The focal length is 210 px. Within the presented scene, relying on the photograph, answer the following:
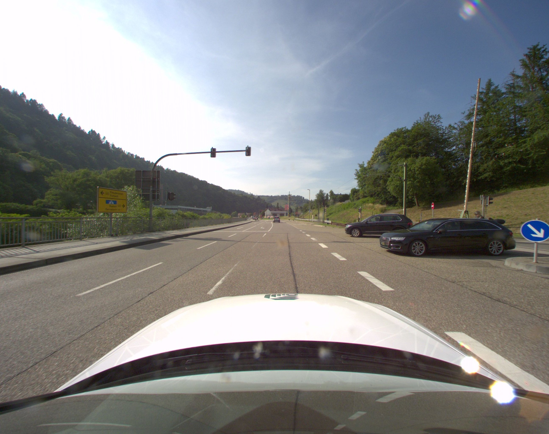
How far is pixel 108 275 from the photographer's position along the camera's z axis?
5433 mm

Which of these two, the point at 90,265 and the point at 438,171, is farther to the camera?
the point at 438,171

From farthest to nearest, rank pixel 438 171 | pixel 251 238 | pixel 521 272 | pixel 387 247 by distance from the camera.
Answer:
pixel 438 171 > pixel 251 238 > pixel 387 247 > pixel 521 272

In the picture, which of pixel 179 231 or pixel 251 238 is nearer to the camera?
pixel 251 238

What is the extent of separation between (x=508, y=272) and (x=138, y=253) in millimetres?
12421

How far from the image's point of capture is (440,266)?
20.3 feet

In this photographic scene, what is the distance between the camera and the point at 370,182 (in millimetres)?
45756

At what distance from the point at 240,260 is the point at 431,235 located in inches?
281

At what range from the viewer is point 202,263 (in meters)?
6.84

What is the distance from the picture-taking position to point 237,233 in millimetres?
19484

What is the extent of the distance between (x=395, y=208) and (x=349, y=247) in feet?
127

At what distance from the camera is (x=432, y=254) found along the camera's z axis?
801cm

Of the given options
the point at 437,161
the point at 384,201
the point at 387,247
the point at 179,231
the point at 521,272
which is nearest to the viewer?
the point at 521,272

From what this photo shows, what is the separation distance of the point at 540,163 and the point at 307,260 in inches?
1916

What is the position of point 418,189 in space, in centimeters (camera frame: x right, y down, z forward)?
(2182, -407, 3206)

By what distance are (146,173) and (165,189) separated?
2.27 metres

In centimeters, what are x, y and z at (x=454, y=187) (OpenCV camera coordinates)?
(3279, -529, 3819)

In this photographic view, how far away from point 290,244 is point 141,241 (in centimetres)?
838

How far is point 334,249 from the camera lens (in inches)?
377

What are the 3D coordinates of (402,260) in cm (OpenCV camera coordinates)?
(422, 151, 698)

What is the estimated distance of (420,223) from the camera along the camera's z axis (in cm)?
903

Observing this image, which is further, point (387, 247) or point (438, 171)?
point (438, 171)

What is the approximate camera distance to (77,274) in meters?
5.62
